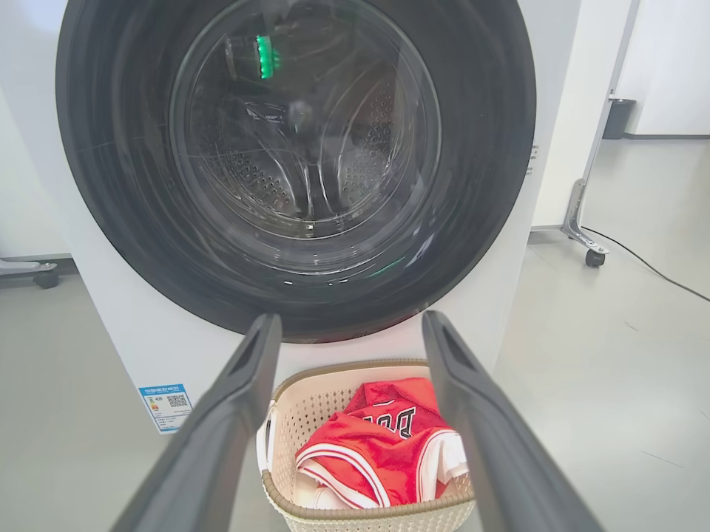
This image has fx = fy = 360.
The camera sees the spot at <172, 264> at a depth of 433 mm.
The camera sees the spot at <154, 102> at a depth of 375 mm.
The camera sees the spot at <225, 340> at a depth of 527 mm.
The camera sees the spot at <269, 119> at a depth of 442 mm.
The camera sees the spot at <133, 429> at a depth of 529 mm.
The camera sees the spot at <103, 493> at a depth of 442 mm.
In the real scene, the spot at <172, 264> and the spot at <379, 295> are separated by 258 mm, point to point.
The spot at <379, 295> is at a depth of 463 mm.
